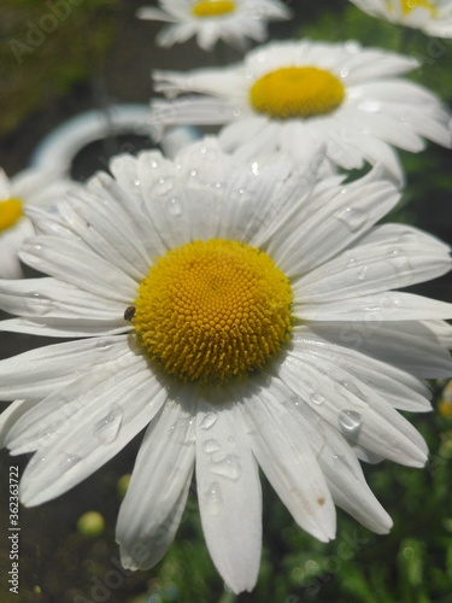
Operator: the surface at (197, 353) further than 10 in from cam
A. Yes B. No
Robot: B
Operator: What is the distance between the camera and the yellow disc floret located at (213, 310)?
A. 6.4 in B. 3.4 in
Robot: A
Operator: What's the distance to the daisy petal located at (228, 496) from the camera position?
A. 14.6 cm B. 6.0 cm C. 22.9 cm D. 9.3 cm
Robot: A
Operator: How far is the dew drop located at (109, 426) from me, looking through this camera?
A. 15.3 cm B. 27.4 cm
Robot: A
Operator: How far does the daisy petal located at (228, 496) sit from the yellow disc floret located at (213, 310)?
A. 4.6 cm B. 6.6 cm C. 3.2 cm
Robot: C
